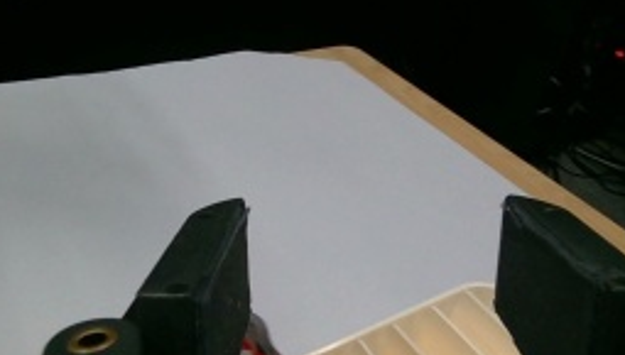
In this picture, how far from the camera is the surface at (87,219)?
41.7 centimeters.

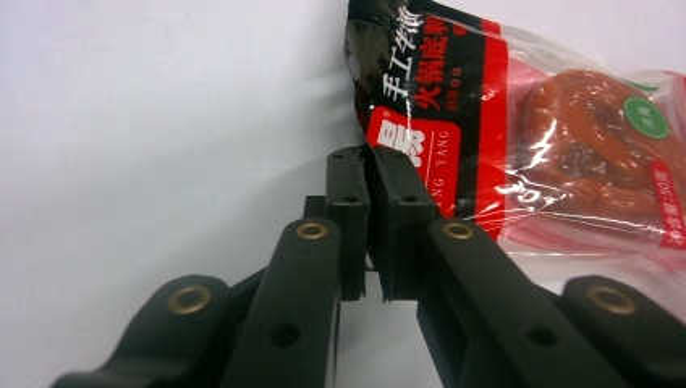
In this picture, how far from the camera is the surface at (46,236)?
9.1 centimeters.

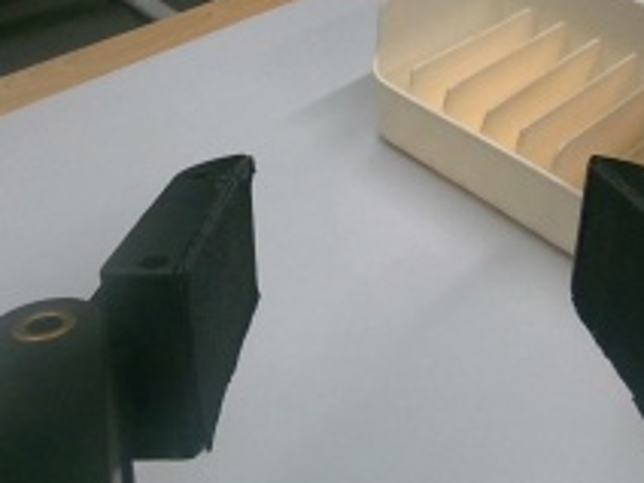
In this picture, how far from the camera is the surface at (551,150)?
37.3 centimeters.

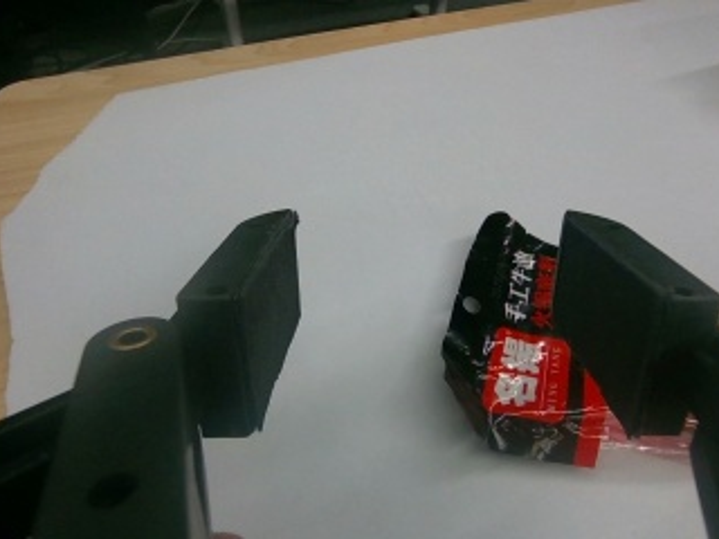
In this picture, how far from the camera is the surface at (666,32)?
43.5 centimeters.

